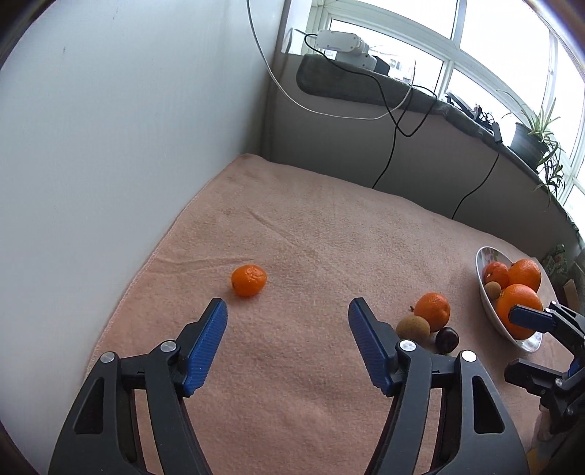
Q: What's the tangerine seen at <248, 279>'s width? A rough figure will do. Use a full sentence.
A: The span of the tangerine seen at <248, 279> from edge to edge is 3 centimetres.
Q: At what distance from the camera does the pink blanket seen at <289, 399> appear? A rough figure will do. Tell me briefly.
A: The camera depth at the pink blanket is 12 centimetres.
